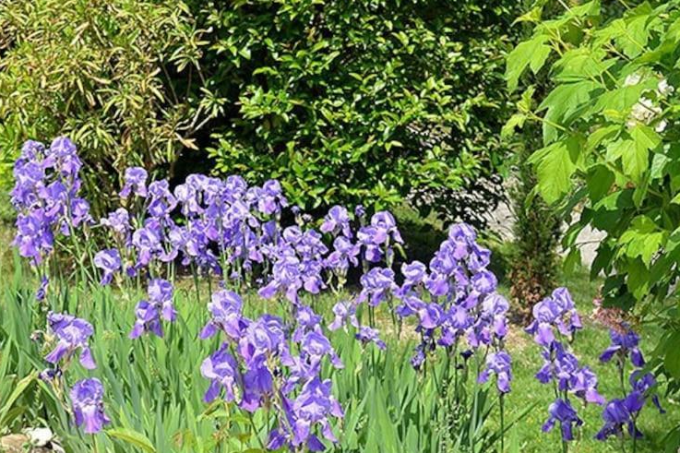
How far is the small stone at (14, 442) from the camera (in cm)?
367.2
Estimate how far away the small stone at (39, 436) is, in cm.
360.0
